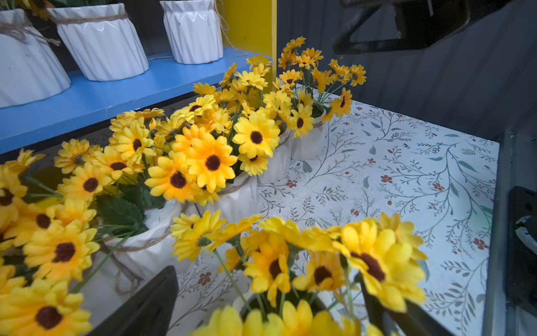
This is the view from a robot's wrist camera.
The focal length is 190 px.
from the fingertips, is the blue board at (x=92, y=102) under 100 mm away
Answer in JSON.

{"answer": false}

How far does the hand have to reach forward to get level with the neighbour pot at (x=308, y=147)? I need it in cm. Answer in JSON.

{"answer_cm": 25.4}

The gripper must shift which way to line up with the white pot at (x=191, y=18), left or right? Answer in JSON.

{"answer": "left"}

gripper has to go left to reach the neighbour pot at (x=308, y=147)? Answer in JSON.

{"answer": false}

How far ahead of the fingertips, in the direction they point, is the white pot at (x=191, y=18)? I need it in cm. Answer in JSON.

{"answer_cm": 29.0}

